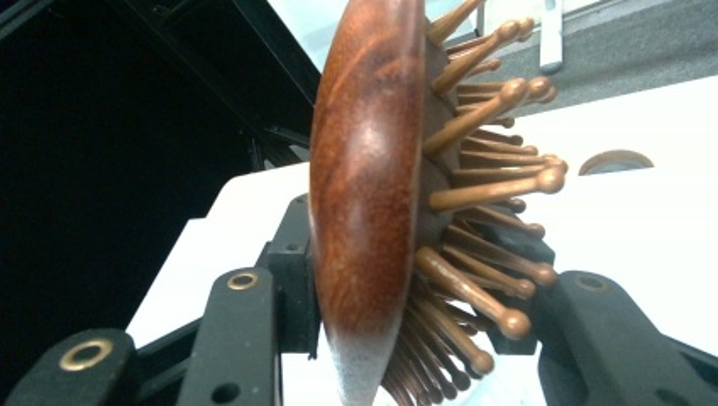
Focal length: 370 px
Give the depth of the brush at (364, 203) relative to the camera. The brush at (364, 203) sits about 5.7 centimetres away.
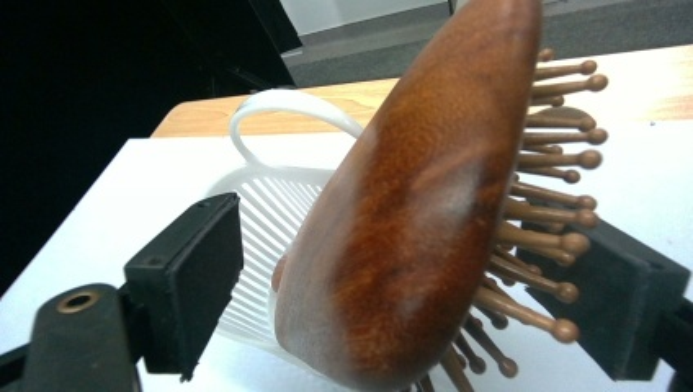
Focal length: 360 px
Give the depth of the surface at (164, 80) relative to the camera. The surface at (164, 80) sits about 127.5 centimetres away.
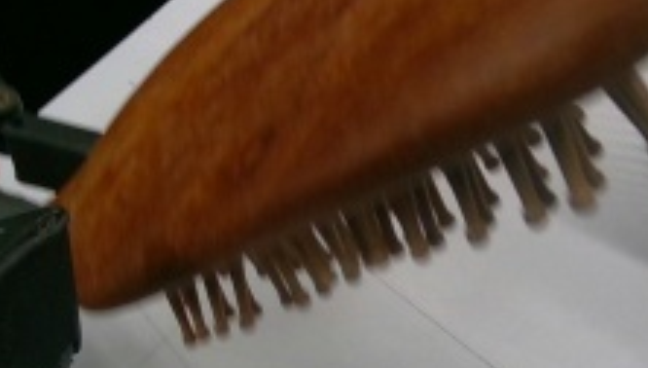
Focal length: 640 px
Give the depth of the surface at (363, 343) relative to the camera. The surface at (363, 343) sits about 28.0 centimetres away.
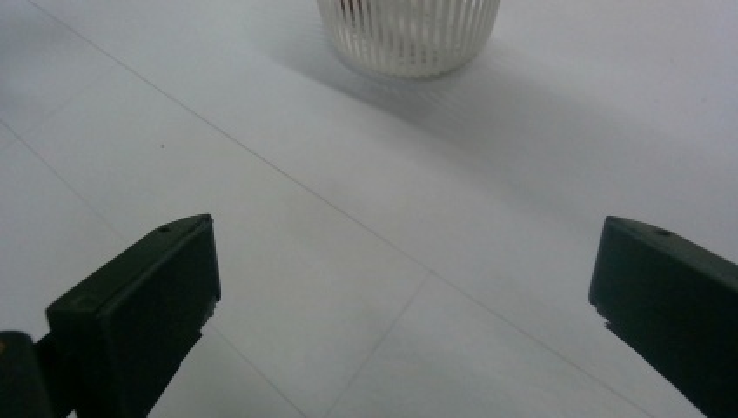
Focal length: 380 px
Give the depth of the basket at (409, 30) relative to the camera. The basket at (409, 30) sits about 22.6 centimetres away.
